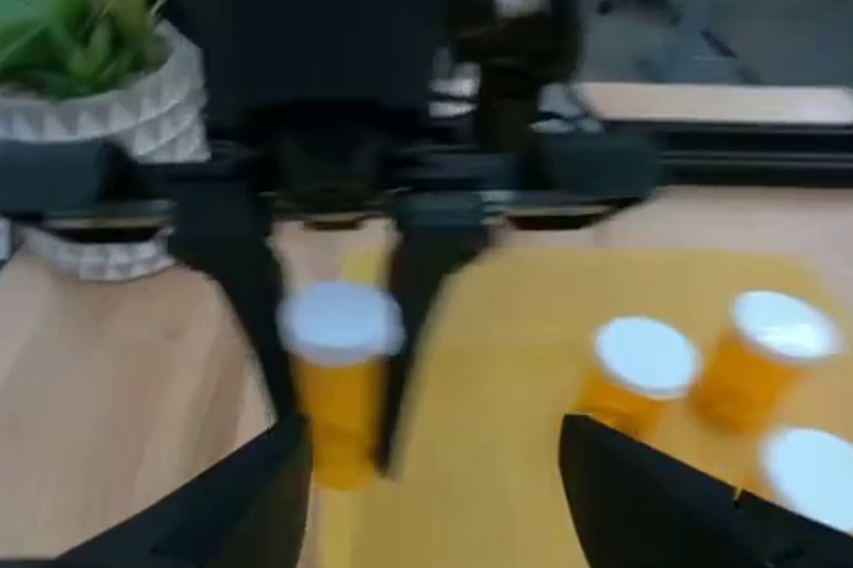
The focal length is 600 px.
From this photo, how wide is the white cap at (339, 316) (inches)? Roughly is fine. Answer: 1 inch
